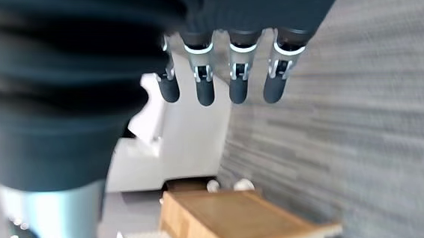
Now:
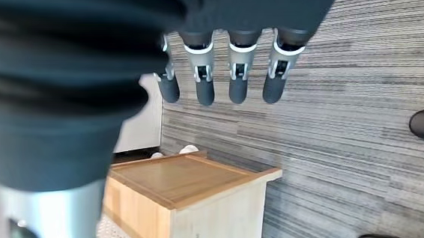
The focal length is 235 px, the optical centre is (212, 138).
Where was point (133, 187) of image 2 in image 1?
[200, 221]
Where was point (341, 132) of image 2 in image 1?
[414, 202]
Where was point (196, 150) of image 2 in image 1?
[252, 186]
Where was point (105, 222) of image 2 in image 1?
out of view
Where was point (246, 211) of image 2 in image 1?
out of view
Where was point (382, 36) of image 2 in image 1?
out of view
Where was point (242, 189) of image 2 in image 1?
out of view
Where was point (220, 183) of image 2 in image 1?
[278, 232]
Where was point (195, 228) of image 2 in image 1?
out of view
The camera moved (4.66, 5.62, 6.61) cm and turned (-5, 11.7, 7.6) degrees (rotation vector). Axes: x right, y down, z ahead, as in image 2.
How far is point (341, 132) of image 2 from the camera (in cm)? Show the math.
Match in image 1: (414, 202)
Lens distortion: small
Corrected for the turn = (414, 202) rotated by (5, -11.7, -7.6) degrees = (344, 153)
Disparity in y = 153 - 132 = 21 px
Pixels from centre = 153 - 138 = 15 px
Depth = (focal length * move down - pixels from centre * move ahead) / disparity = (235 * 5.62 - 15 * 6.61) / 21 = (1320.7 - 99.15) / 21 = 1221.55 / 21 = 58.2 cm
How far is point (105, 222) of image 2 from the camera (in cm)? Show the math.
Match in image 1: out of view, so can't triangulate
Estimated depth ~ 55.7 cm
